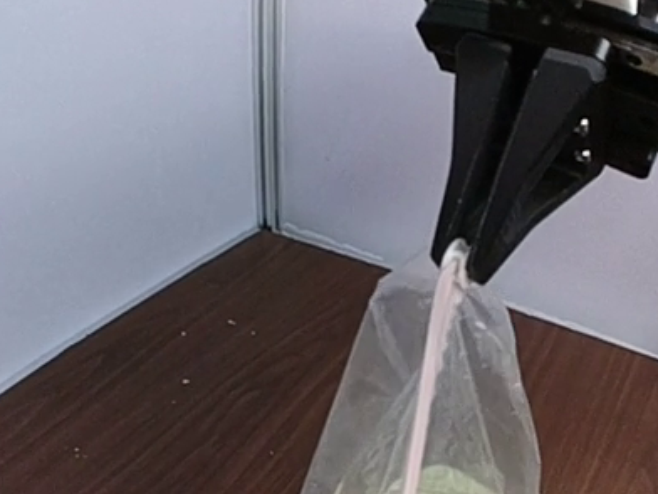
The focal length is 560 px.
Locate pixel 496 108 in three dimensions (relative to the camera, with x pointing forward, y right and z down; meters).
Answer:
(0.180, 0.055, -0.047)

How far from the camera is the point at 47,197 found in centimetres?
58.4

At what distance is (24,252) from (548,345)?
0.61 metres

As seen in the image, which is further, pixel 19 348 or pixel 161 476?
pixel 19 348

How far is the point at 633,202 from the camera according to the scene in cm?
61.4

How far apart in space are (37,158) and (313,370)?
380mm

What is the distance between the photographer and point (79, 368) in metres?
0.58

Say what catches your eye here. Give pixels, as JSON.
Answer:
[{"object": "strip", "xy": [420, 414]}]

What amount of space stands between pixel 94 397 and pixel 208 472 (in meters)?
0.17

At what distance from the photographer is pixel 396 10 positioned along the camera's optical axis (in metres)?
0.69

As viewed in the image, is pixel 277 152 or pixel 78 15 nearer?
pixel 78 15

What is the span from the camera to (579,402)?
0.53m

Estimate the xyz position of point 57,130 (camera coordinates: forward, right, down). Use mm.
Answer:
(577, -302, -135)

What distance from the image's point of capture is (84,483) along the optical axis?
0.43 m

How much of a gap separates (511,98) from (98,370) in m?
0.53

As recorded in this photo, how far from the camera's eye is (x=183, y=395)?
54.2 centimetres

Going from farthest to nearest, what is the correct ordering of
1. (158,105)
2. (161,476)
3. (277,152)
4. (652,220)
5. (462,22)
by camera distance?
1. (277,152)
2. (158,105)
3. (652,220)
4. (161,476)
5. (462,22)

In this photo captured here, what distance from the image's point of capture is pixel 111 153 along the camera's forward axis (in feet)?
2.13
